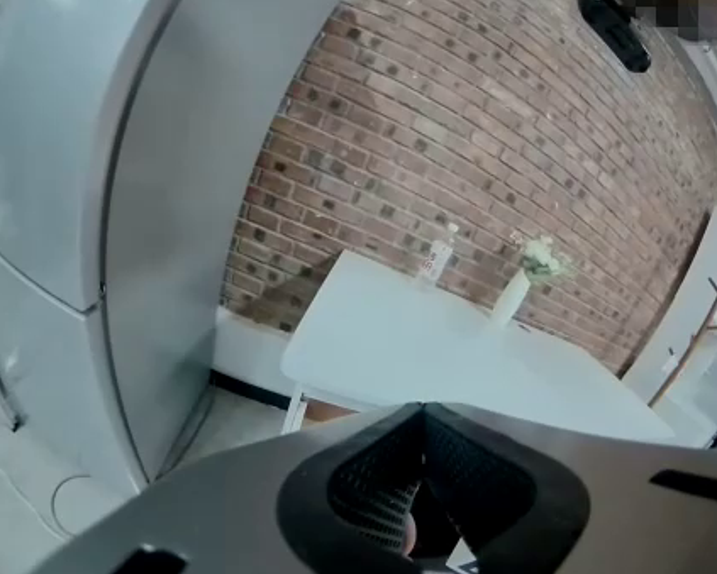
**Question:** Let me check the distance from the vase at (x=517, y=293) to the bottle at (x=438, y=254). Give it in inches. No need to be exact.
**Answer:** Best guess: 12 in.

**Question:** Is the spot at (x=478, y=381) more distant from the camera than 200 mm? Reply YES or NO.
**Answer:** YES

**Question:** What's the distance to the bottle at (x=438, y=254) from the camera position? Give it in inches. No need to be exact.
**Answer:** Estimated at 28 in.

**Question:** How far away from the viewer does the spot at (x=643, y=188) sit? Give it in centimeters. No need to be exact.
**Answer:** The camera is 65 cm from the spot at (x=643, y=188).

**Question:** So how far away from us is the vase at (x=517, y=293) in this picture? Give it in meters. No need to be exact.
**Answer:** 0.70 m.

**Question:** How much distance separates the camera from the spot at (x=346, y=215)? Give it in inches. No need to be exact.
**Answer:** That's 31 in.

